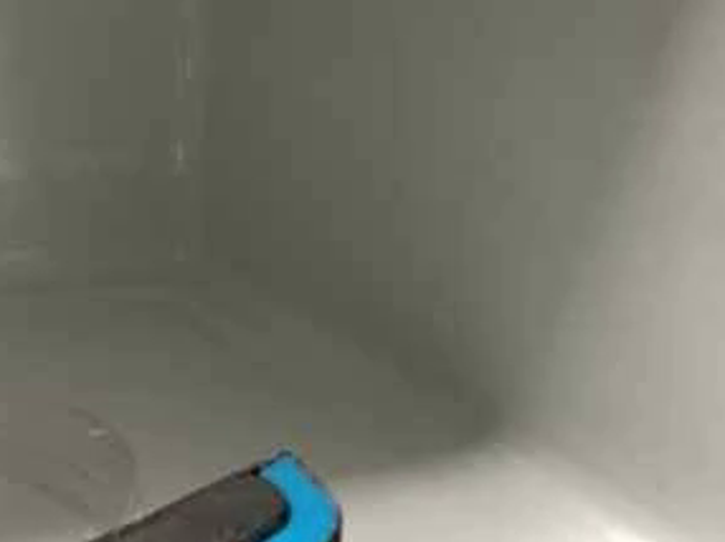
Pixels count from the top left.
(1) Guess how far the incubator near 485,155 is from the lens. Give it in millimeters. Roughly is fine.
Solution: 260
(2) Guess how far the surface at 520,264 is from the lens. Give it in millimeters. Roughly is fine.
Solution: 252
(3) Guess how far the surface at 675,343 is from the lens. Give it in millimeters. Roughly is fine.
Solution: 215
